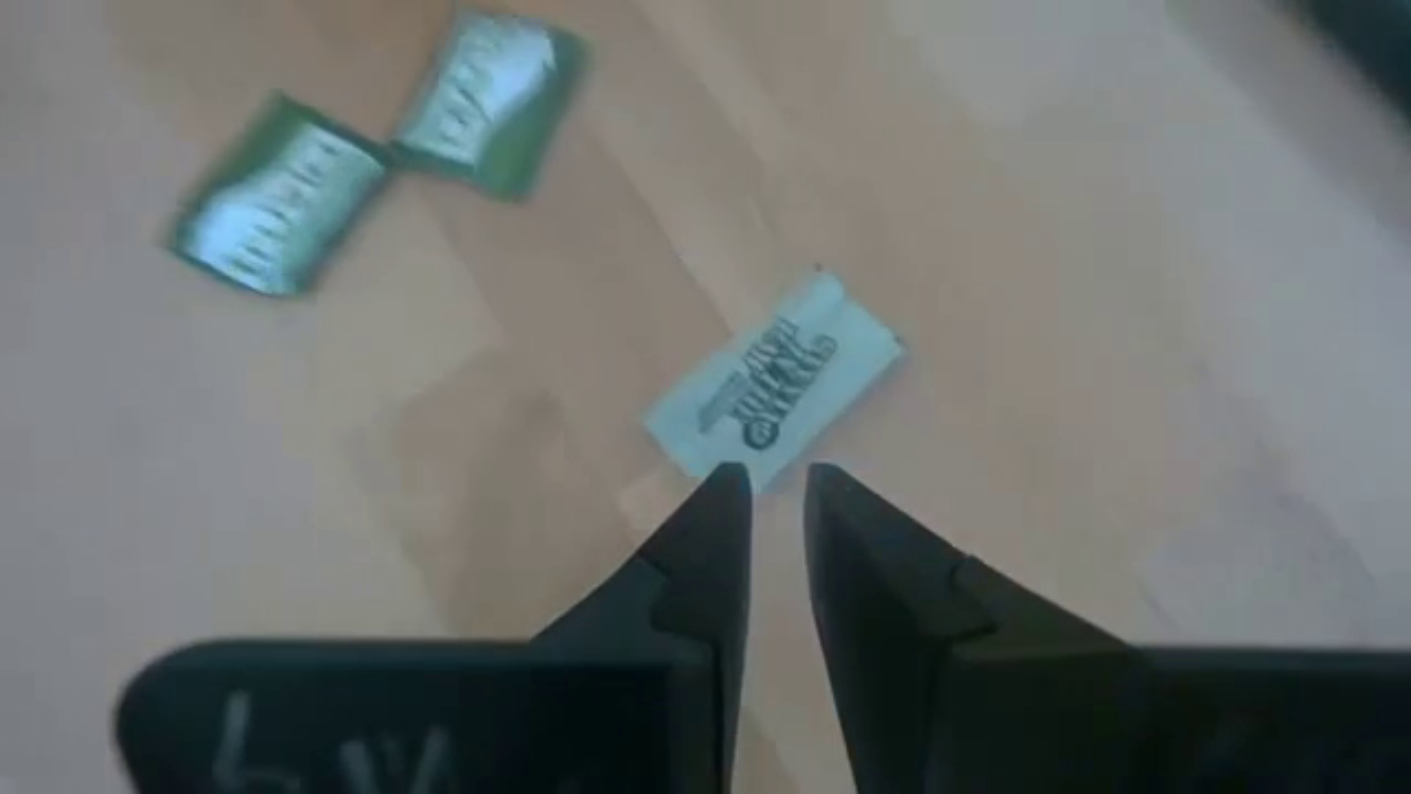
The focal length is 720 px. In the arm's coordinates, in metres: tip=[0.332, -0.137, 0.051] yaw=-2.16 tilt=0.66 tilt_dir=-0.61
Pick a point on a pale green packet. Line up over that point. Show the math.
Pale green packet: at (512, 62)
Where the gripper would land: (744, 553)
Gap right in the picture ≈ -0.063 m
Gap up in the picture ≈ 0.130 m
Picture right, in the arm's axes = (cos(yaw), sin(yaw)) = (cos(-2.16), sin(-2.16)) = (-0.556, -0.831)
Picture up, in the arm's axes = (-sin(yaw), cos(yaw)) = (0.831, -0.556)
Move = gap right · picture right + gap up · picture up = -0.063 · (-0.556, -0.831) + 0.130 · (0.831, -0.556) = (0.143, -0.020) m
Target = tip + move = (0.332, -0.137) + (0.143, -0.020) = (0.475, -0.157) m
Length of the move = √(0.143² + (-0.020)²) = 0.144 m
Lined up before moving (within 0.02 m)? 0.144 ≥ 0.02, so no
